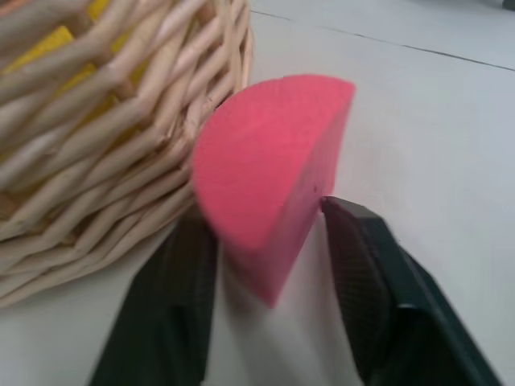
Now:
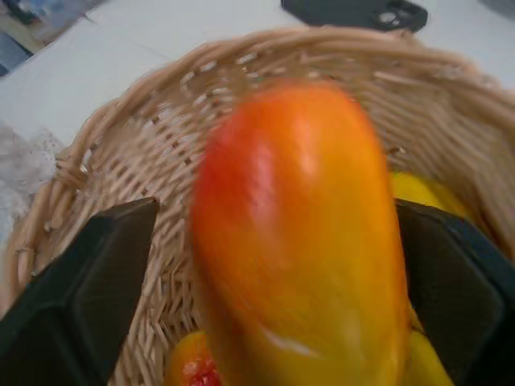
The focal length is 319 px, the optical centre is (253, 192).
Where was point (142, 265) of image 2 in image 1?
on the gripper
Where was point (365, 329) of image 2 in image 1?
out of view
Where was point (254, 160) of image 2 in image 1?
out of view
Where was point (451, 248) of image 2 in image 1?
on the gripper
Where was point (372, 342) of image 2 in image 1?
out of view
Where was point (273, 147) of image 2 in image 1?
out of view
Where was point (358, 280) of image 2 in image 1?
out of view
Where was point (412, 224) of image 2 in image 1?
on the gripper
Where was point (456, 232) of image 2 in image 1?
on the gripper
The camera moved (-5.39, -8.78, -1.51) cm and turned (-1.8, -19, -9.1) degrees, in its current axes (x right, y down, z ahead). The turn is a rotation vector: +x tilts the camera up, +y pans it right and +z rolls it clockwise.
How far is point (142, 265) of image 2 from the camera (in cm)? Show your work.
Same point in image 1: it moves with the camera, so can't triangulate
Depth by eye: about 8.2 cm
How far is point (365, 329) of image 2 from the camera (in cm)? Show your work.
Same point in image 1: out of view, so can't triangulate
Depth by eye: about 6.6 cm
